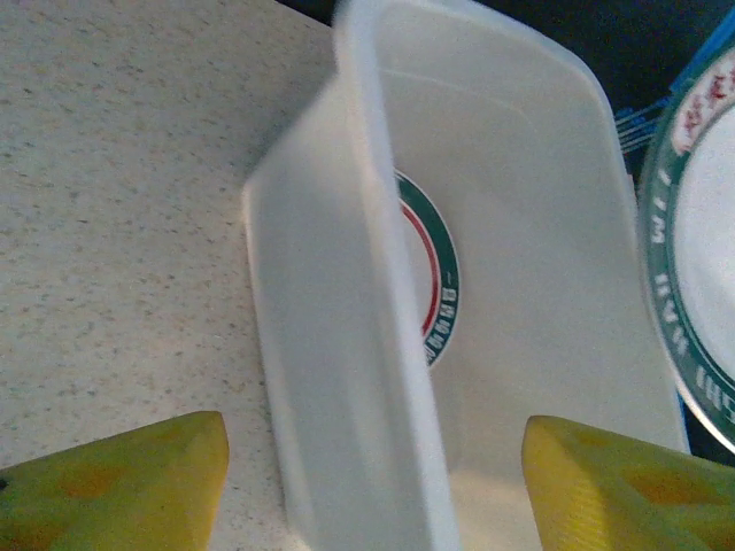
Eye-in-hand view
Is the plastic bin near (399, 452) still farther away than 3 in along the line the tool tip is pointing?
no
